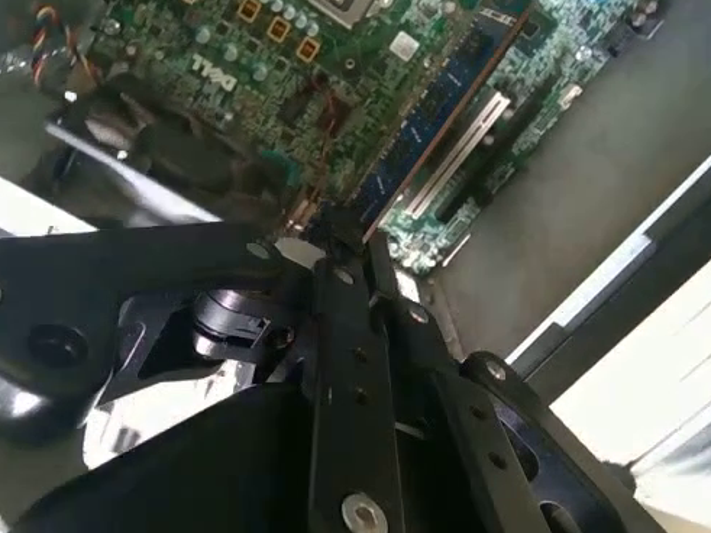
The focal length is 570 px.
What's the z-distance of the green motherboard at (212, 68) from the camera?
Roughly 31.8 cm
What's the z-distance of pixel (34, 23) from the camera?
Roughly 24.2 cm
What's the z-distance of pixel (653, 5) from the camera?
Roughly 30.1 cm
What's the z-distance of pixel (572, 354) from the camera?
Roughly 22.8 cm
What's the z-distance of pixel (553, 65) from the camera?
Roughly 32.5 cm
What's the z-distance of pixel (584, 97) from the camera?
Roughly 33.1 cm
